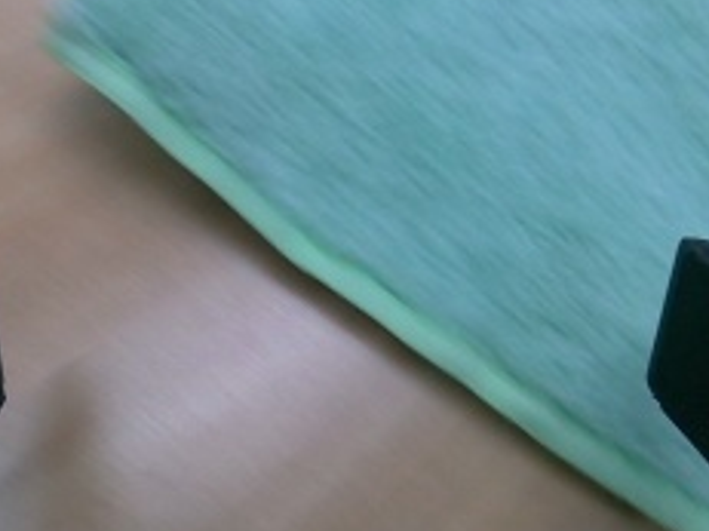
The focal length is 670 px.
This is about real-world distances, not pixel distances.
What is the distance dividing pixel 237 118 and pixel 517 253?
6.1 cm

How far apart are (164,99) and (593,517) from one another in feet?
0.358

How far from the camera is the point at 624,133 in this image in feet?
0.476

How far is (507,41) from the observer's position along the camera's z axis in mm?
152

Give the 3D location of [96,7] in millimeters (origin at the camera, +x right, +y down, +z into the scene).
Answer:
(-54, -54, 134)

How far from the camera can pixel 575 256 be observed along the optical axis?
0.131 metres

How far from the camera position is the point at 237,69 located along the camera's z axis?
13.9cm

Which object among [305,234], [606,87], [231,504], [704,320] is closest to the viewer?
[704,320]

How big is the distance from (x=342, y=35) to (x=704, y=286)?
9.5 cm

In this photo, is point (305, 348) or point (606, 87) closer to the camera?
point (305, 348)

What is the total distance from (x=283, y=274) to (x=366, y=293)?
0.016 meters

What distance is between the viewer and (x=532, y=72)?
0.149 metres

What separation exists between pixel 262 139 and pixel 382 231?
3.1cm

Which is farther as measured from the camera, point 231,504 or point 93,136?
point 93,136

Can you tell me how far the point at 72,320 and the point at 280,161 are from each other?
0.165ft

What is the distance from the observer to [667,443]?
0.389 feet

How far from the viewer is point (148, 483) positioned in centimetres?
10.5

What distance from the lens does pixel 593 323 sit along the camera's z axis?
0.414 ft

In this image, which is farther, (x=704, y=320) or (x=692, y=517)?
(x=692, y=517)

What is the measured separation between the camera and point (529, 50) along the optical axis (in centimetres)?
15.2

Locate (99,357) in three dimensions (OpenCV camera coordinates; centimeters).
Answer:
(-4.4, 1.6, 11.2)

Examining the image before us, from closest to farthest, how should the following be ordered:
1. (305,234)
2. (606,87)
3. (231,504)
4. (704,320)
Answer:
(704,320), (231,504), (305,234), (606,87)

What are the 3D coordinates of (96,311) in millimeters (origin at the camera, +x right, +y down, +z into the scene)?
(-46, 8, 115)
